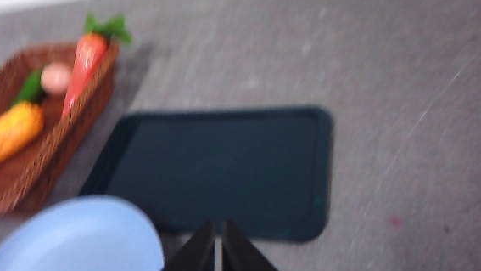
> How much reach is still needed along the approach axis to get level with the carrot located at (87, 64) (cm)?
39.8
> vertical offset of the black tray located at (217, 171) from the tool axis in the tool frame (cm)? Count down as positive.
10.5
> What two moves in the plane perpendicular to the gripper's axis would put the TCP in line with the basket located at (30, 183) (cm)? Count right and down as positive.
-18.9, 11.2
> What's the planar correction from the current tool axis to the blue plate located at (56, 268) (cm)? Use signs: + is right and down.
-15.9, 18.5
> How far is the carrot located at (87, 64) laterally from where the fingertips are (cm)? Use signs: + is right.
-16.8
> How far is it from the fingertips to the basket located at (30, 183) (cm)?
32.8
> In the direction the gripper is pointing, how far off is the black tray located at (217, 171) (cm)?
25.8
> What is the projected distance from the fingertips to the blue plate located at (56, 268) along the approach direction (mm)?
205
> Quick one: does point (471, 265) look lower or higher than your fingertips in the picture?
lower
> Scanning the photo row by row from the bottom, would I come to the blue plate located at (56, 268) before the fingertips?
yes
